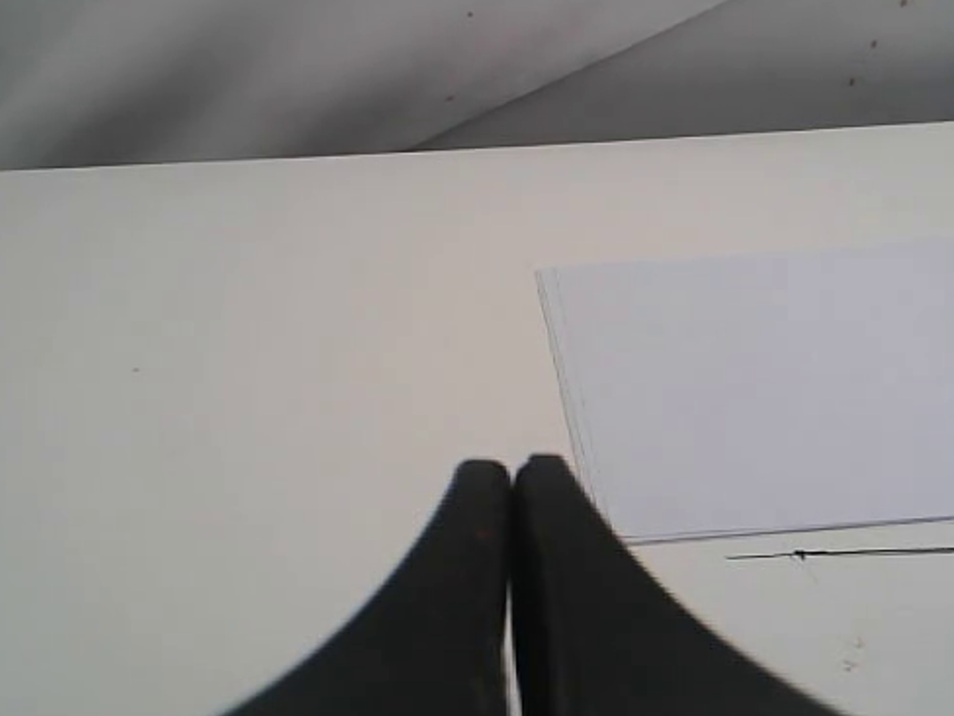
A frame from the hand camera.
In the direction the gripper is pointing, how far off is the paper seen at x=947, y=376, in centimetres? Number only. 30.8
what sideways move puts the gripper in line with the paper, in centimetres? right 20.4
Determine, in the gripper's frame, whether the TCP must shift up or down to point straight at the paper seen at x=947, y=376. down
